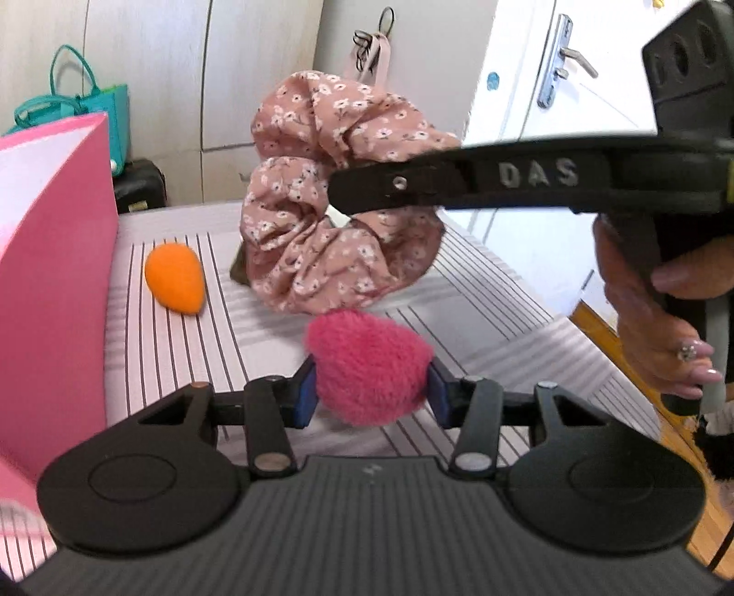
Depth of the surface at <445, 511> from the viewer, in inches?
1.8 inches or so.
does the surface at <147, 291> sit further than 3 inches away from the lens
yes
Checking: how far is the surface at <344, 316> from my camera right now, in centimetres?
Around 14.5 centimetres.
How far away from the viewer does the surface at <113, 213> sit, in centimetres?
Close to 24.0 centimetres.
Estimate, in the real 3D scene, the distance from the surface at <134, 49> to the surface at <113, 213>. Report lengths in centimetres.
Estimated: 72.6 centimetres.
